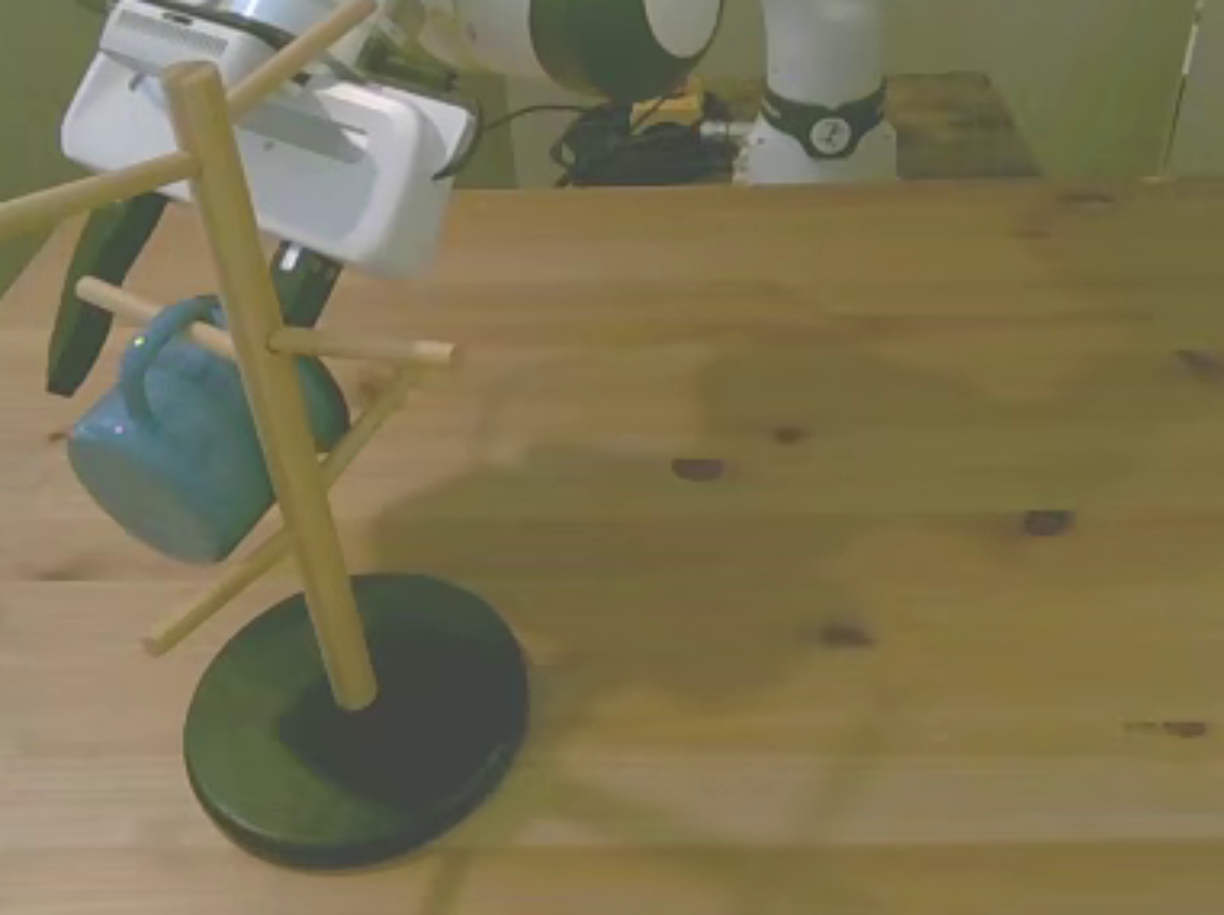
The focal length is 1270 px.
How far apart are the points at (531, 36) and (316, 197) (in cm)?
14.2
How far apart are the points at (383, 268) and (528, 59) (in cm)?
14.7
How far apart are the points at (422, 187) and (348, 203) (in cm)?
3.1
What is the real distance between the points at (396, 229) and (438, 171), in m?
0.034
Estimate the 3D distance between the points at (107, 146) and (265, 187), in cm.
9.5
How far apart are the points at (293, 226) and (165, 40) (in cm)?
12.5
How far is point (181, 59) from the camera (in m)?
0.581
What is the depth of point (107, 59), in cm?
59.0
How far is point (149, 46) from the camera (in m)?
0.587
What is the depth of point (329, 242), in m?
0.521
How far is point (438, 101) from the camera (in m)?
0.539
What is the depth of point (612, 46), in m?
0.594
